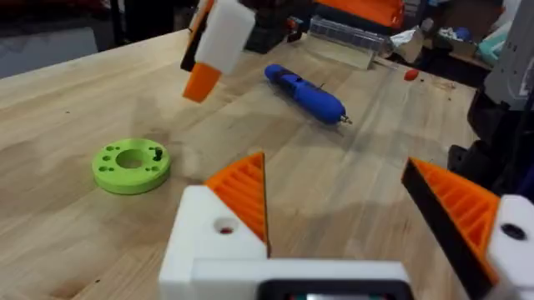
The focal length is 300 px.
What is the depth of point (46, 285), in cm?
26.3
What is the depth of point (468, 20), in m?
1.75
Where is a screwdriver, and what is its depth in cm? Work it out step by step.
Pixel: (304, 92)
Edge pixels: (301, 106), (314, 85)
Size in the image = sqrt((314 - 301)^2 + (106 - 85)^2) = 25 px
True size ≈ 4.5 cm
Distance from the camera = focal length * true size / size in the image = 300 * 4.5 / 25 = 54.0 cm
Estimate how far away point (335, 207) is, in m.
0.39
